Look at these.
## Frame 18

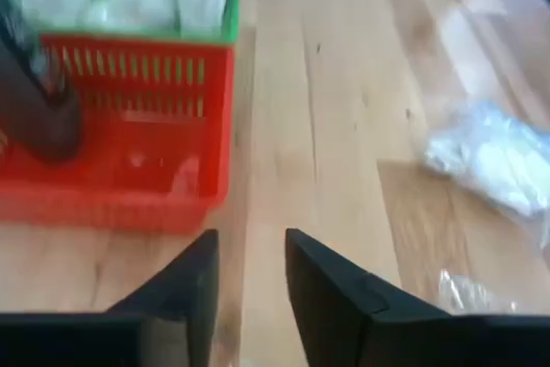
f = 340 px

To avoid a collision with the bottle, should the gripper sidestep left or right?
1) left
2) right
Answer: 2) right
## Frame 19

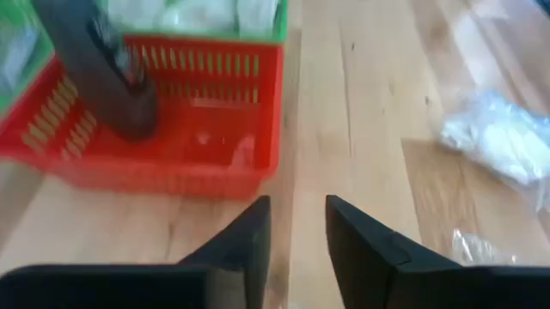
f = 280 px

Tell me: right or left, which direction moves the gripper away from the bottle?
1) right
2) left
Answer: 1) right
